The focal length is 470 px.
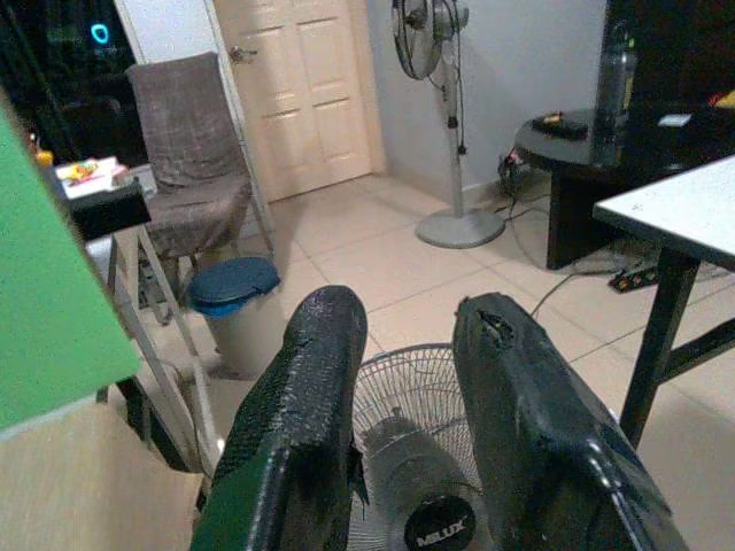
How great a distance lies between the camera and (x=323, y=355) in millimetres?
70

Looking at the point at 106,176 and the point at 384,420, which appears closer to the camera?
the point at 384,420

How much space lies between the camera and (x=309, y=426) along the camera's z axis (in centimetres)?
5.9

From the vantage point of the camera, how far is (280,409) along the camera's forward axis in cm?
6.1

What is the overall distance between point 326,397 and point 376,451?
700 mm

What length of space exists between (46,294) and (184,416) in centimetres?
55.5

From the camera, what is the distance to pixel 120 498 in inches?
12.03

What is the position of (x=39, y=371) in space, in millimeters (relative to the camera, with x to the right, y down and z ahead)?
(-258, 74, 363)

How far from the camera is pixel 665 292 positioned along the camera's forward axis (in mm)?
534

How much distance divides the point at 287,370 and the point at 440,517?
0.640 metres

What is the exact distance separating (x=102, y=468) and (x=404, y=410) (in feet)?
1.693

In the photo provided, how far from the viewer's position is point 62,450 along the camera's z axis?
0.334m

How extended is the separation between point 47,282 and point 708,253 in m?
0.553

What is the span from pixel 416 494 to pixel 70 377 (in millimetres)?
449

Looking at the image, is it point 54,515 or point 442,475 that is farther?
point 442,475

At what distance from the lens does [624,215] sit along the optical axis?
19.97 inches

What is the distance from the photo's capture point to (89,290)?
35.4cm

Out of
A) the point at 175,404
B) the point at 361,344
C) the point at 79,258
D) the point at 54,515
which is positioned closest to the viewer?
the point at 361,344

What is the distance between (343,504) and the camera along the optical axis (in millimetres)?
71

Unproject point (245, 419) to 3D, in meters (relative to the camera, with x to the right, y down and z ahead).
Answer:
(-0.017, 0.019, 0.063)

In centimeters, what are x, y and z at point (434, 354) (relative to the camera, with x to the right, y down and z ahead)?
(9.2, 11.5, 69.3)

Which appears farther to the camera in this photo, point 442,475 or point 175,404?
point 175,404

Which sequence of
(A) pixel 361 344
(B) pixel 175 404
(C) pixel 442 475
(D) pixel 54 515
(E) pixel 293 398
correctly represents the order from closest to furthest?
(E) pixel 293 398 < (A) pixel 361 344 < (D) pixel 54 515 < (C) pixel 442 475 < (B) pixel 175 404
